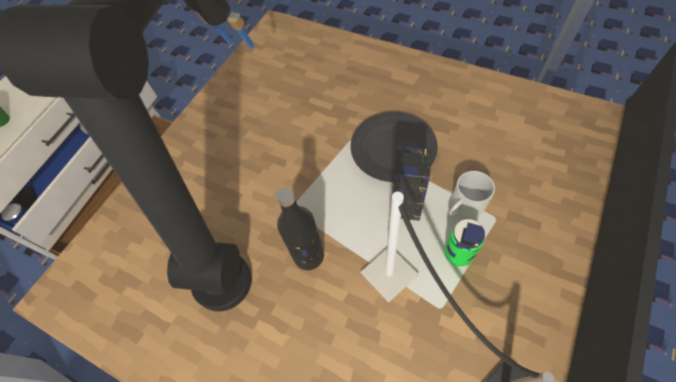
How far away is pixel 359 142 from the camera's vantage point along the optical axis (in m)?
1.102

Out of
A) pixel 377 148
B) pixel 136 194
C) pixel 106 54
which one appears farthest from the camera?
pixel 377 148

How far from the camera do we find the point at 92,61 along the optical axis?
416 mm

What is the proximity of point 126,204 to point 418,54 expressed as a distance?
3.184 ft

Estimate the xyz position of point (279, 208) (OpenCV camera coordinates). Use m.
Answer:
(-0.151, 0.044, 1.032)

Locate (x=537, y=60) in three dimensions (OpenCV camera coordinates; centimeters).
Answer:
(112.9, -74.2, 225.8)

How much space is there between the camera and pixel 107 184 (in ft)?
6.172

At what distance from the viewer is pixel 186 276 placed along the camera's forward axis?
79.4 cm

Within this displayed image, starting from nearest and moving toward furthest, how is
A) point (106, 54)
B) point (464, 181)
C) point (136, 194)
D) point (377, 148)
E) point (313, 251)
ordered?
point (106, 54) → point (136, 194) → point (313, 251) → point (464, 181) → point (377, 148)

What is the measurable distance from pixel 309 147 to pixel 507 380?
0.727 m

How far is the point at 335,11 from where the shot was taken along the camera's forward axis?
260.5cm

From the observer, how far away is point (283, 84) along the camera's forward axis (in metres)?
1.249

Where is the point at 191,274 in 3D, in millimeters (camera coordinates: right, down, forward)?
(-290, 166, 790)

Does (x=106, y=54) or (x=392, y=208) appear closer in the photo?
(x=106, y=54)

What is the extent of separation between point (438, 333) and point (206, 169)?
731 mm

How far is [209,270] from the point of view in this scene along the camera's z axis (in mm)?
786

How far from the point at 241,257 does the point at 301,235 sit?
9.22 inches

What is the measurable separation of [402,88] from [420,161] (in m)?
0.452

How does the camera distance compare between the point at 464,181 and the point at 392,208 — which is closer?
the point at 392,208

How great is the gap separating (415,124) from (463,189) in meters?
0.231

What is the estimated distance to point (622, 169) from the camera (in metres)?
0.941

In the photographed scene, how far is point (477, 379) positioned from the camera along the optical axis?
0.803 meters
